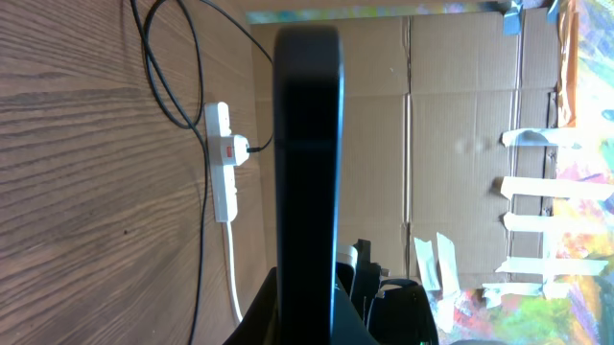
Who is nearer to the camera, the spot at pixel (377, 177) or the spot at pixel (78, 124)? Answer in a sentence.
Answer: Between the spot at pixel (377, 177) and the spot at pixel (78, 124), the one that comes first in depth is the spot at pixel (78, 124).
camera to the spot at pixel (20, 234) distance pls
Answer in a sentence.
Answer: The distance between the lens and the spot at pixel (20, 234) is 19.4cm.
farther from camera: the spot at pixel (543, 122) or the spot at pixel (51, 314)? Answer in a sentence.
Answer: Checking the spot at pixel (543, 122) against the spot at pixel (51, 314), the farther from the camera turns out to be the spot at pixel (543, 122).
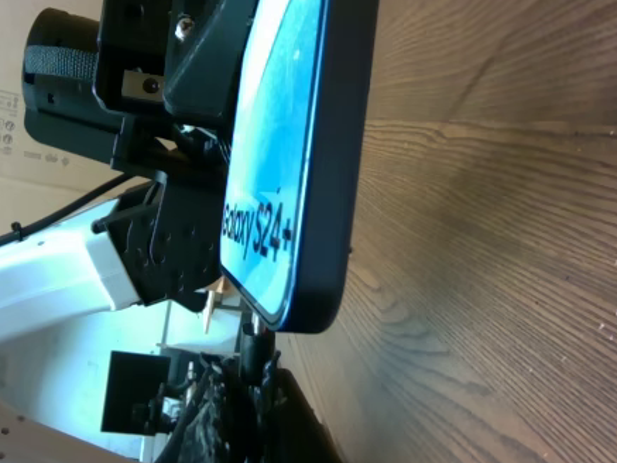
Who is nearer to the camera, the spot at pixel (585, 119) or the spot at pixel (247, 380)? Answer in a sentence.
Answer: Between the spot at pixel (585, 119) and the spot at pixel (247, 380), the one that comes first in depth is the spot at pixel (247, 380).
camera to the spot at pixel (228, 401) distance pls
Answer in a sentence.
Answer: The distance between the lens and the spot at pixel (228, 401) is 7.5cm.
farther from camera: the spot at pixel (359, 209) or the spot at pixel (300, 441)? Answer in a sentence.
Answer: Checking the spot at pixel (359, 209) against the spot at pixel (300, 441), the farther from the camera turns out to be the spot at pixel (359, 209).
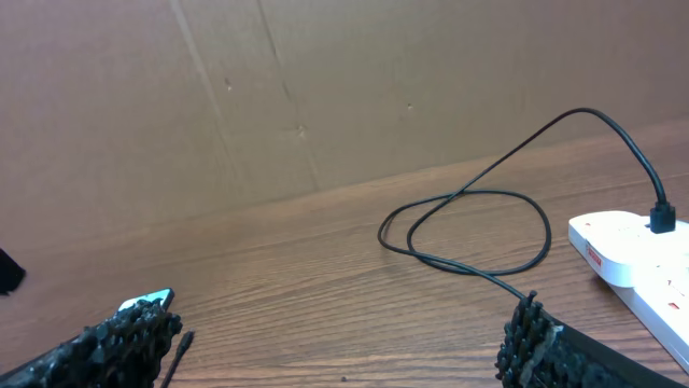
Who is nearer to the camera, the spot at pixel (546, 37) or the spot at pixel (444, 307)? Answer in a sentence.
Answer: Between the spot at pixel (546, 37) and the spot at pixel (444, 307), the one that comes first in depth is the spot at pixel (444, 307).
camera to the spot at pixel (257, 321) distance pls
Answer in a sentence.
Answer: The distance between the lens and the spot at pixel (257, 321) is 38.1cm.
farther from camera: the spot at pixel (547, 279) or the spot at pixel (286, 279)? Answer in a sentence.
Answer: Checking the spot at pixel (547, 279) against the spot at pixel (286, 279), the farther from the camera turns out to be the spot at pixel (286, 279).
